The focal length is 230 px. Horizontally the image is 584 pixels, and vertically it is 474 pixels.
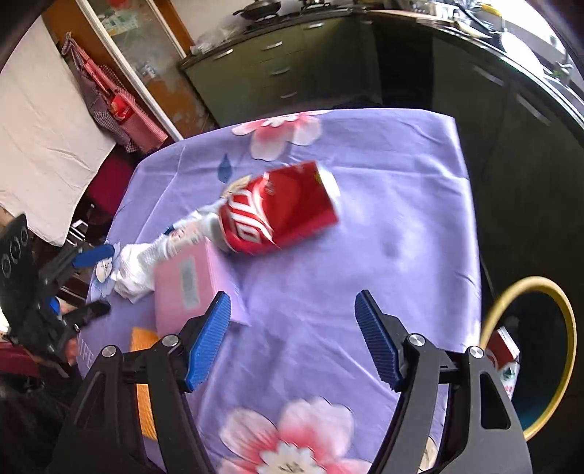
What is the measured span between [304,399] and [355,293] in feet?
0.34

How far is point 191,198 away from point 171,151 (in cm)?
16.8

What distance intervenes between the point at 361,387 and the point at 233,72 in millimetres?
1795

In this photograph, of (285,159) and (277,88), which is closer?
(285,159)

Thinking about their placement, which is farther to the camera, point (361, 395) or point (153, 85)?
point (153, 85)

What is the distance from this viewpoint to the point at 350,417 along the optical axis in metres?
0.14

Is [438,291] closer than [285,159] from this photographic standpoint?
Yes

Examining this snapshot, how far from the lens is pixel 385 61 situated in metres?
0.91

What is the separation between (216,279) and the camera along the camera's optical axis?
0.18m

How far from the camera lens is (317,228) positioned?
204 mm

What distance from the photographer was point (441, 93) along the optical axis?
0.60m

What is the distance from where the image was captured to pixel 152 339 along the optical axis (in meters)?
0.21

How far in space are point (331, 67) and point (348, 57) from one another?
15.6cm

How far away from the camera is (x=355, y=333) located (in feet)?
0.57

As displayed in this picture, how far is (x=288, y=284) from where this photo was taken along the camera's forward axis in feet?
0.70

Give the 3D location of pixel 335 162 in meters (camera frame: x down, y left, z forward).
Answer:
(-0.098, -0.057, 0.266)

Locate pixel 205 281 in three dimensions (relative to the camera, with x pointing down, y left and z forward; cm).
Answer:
(3.4, 7.1, 17.8)

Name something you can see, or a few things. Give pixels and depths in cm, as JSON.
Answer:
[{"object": "red crumpled packet", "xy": [281, 211], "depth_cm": 19.9}, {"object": "white tissue", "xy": [135, 270], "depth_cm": 26.3}, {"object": "pink box", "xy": [183, 288], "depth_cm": 18.2}]
